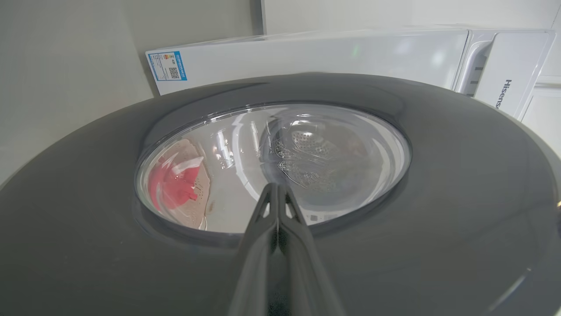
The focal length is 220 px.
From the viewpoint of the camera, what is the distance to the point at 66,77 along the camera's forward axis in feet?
1.30

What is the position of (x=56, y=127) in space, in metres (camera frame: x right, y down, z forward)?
(-0.423, -0.048, 0.386)

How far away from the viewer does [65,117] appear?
0.40 m

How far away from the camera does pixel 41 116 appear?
36.5 centimetres

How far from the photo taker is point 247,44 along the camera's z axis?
381 millimetres

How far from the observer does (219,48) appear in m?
0.41

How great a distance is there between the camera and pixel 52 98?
0.38 meters

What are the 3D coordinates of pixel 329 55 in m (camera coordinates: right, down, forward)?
(0.078, -0.153, 0.335)

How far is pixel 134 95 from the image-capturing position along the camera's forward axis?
0.53m

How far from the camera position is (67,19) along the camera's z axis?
38.8 centimetres

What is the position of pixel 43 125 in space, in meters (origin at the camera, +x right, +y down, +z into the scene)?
(-0.430, -0.049, 0.367)

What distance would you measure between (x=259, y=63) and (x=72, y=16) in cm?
38.8

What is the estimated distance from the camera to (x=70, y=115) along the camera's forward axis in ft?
1.34
